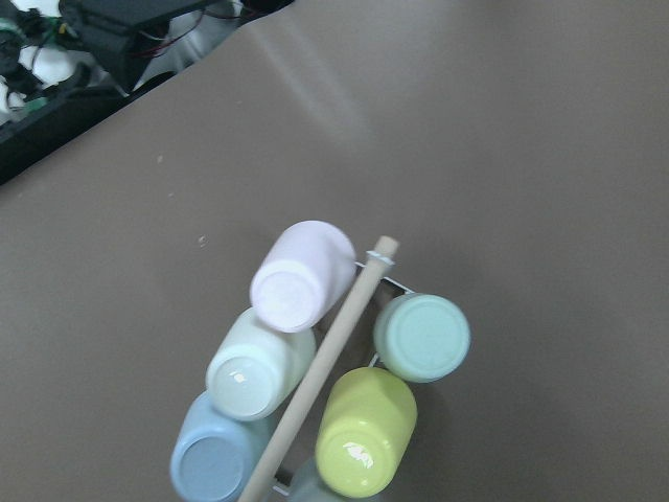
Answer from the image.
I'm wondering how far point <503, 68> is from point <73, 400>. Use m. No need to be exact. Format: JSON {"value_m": 0.55}
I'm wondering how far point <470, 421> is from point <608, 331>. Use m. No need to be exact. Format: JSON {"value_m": 0.15}
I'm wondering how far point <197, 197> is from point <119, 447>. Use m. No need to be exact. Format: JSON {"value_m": 0.26}
